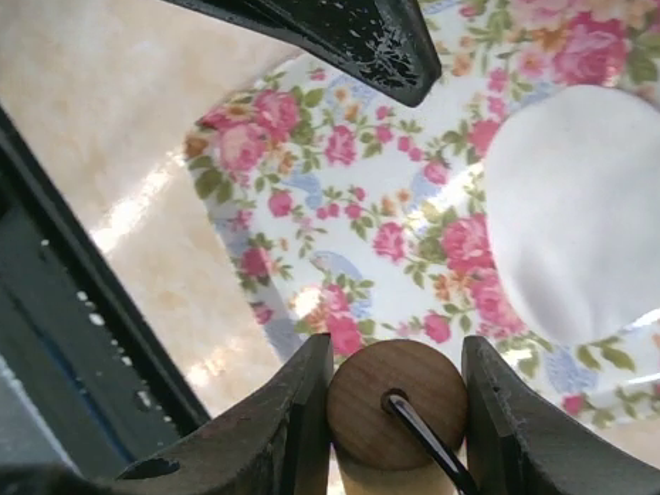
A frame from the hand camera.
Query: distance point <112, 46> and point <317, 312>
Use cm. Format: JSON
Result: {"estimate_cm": 19.3}
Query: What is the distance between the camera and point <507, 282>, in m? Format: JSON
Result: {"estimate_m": 0.276}
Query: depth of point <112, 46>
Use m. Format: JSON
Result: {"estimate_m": 0.373}
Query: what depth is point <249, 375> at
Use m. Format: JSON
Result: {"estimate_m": 0.388}
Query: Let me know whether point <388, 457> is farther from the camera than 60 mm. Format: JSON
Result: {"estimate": true}
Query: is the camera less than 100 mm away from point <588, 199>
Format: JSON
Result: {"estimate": false}
